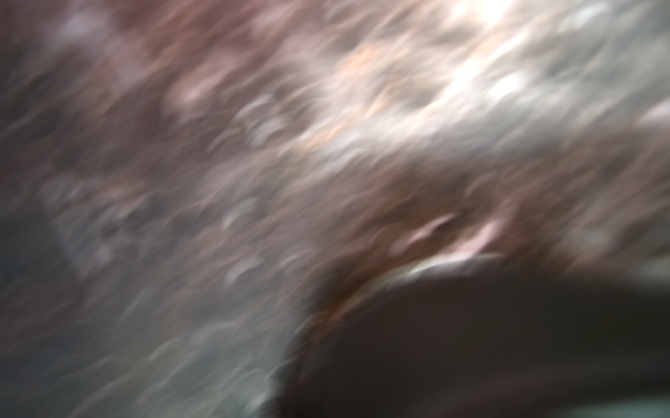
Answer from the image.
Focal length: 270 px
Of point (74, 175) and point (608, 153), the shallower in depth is point (608, 153).
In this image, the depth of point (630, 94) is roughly 7 centimeters.
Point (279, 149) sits 8 centimeters from the camera.
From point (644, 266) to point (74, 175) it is 18 centimeters.
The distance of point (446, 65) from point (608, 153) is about 5 centimeters.
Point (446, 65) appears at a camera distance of 7 centimeters.
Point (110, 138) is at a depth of 9 centimeters.
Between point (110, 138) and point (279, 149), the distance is 6 centimeters.
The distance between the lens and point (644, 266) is 8 centimeters.
